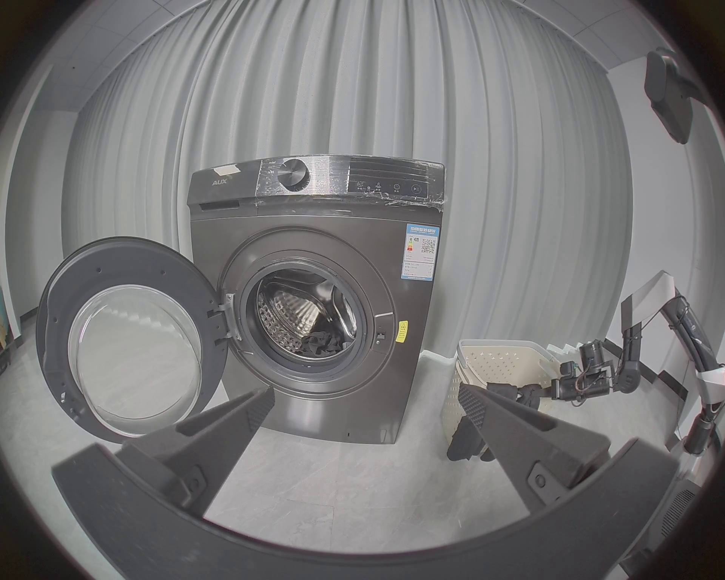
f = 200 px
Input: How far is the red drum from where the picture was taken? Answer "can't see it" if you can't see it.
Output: can't see it
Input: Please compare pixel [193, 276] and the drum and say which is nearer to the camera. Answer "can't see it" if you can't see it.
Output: I'd say pixel [193, 276].
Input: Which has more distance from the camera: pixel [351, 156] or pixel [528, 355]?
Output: pixel [528, 355]
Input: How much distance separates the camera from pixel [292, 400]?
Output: Roughly 0.520 m.
